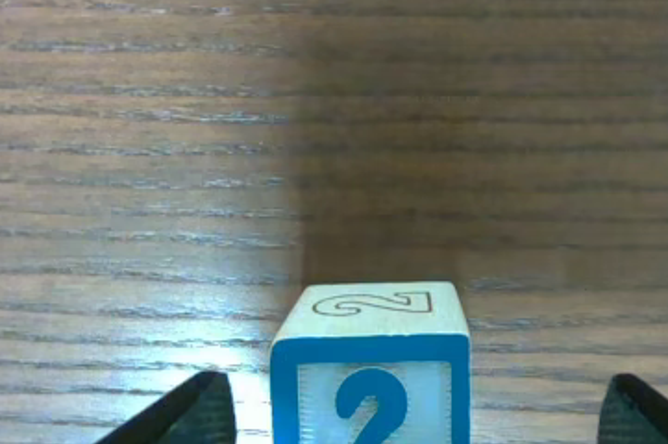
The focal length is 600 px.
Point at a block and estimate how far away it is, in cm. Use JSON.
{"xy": [372, 350], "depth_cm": 8.5}
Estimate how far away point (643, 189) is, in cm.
11.8
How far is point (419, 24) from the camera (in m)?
0.114
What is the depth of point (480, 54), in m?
0.115
